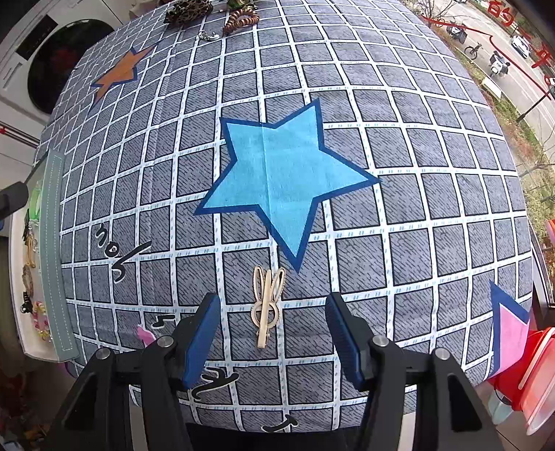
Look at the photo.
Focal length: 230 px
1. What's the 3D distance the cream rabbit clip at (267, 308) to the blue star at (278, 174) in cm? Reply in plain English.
Looks like 9.5 centimeters.
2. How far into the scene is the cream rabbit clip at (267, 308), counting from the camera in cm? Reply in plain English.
That's 14.3 centimeters.
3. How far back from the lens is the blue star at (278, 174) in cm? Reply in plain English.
16.3 centimeters.
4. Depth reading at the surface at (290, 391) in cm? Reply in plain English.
The camera is 13.2 centimeters from the surface at (290, 391).
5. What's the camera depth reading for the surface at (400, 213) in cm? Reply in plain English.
About 14.6 centimeters.
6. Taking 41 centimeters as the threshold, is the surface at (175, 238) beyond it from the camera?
no
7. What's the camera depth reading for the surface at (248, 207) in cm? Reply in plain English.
Close to 16.1 centimeters.
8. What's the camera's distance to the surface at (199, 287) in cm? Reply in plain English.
Somewhere near 15.4 centimeters.
